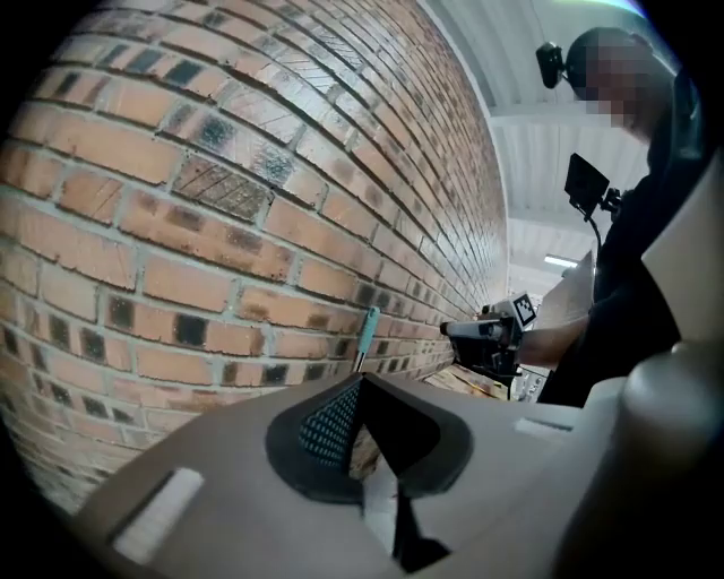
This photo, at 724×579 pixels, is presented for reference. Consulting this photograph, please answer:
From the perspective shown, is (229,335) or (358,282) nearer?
(229,335)

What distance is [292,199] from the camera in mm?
213

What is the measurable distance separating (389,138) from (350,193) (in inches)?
6.84

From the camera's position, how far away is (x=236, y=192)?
165 mm

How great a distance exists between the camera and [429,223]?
44.8cm

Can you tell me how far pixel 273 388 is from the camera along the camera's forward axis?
0.848 ft

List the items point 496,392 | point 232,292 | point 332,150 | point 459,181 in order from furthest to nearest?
point 496,392
point 459,181
point 332,150
point 232,292

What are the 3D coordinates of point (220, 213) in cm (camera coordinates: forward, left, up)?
(15.9, 16.8, 9.0)

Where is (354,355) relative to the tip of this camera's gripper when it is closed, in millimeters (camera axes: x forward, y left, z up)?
(265, 23, -100)

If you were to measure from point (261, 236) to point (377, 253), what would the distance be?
0.217 metres

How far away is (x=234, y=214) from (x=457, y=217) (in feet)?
2.246

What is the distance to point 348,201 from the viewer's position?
271 millimetres

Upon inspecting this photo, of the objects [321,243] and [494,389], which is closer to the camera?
[321,243]

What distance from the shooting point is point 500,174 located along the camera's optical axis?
1.128 metres

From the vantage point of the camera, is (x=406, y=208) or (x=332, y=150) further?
(x=406, y=208)

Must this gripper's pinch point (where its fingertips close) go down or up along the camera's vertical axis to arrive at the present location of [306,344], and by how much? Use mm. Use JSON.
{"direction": "down", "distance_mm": 45}

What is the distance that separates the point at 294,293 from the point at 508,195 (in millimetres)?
2870

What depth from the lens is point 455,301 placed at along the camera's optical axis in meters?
0.757

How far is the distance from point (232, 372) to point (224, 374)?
0.013m

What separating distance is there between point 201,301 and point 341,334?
0.790 ft

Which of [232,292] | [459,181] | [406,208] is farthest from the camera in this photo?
[459,181]

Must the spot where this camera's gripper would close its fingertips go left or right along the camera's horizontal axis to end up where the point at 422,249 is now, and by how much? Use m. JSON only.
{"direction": "right", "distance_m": 0.162}

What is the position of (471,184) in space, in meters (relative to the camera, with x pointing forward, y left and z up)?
(0.628, -0.498, 0.473)

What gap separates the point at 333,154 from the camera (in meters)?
0.228

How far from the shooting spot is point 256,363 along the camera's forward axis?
0.757ft

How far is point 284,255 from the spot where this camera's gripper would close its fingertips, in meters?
0.193

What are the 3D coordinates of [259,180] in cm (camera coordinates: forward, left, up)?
(17.7, 13.0, 13.8)
